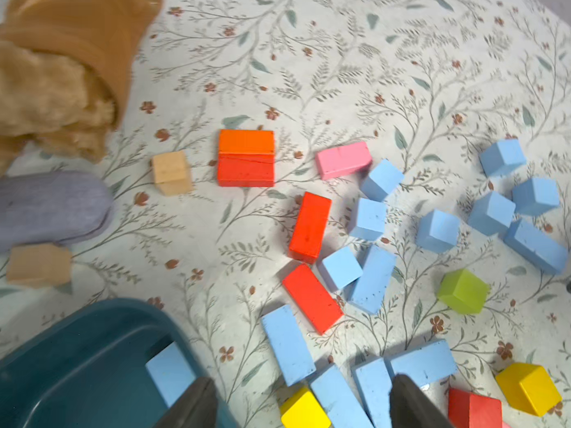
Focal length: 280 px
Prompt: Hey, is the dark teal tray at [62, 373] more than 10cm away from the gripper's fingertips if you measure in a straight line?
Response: yes

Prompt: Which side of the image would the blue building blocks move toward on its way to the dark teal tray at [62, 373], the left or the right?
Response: left

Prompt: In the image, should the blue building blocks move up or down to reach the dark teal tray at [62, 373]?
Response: down

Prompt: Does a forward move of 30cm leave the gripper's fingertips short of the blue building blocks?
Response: no

